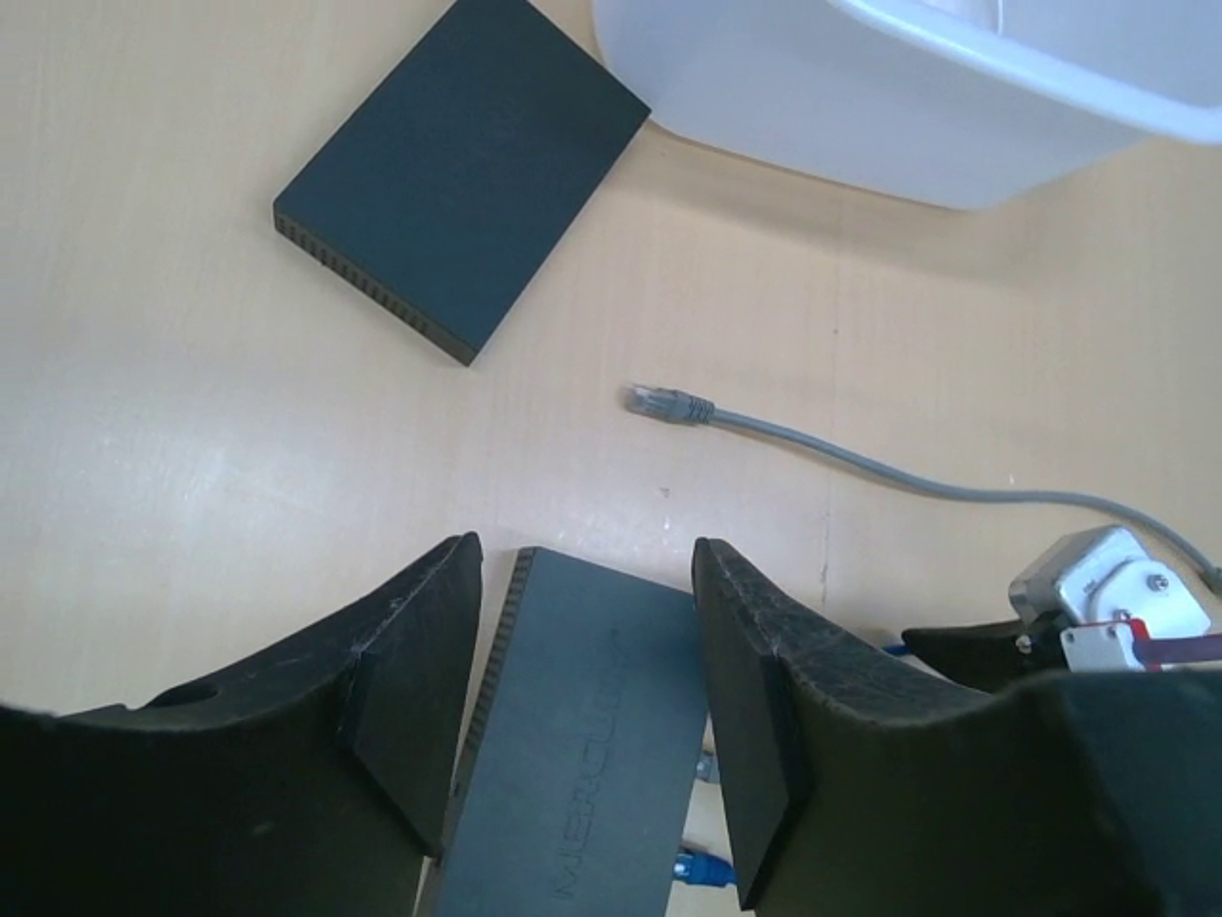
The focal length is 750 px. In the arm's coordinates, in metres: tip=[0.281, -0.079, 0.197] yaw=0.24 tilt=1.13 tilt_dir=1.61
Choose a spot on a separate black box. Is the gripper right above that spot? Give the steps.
Separate black box: at (440, 199)
Going straight down, the gripper lands at: (437, 588)
Offset right in the picture ~ -0.011 m
Offset up in the picture ~ 0.161 m
Picture right, in the arm's axes = (cos(yaw), sin(yaw)) = (cos(0.24), sin(0.24)) = (0.971, 0.238)
Picture up, in the arm's axes = (-sin(yaw), cos(yaw)) = (-0.238, 0.971)
Move = offset right * picture right + offset up * picture up = -0.011 * (0.971, 0.238) + 0.161 * (-0.238, 0.971) = (-0.049, 0.154) m
Goal = tip + move = (0.281, -0.079) + (-0.049, 0.154) = (0.232, 0.075) m
Distance to move = sqrt((-0.049)**2 + 0.154**2) = 0.162 m
Lined up (within 0.02 m)? 0.162 >= 0.02, so no
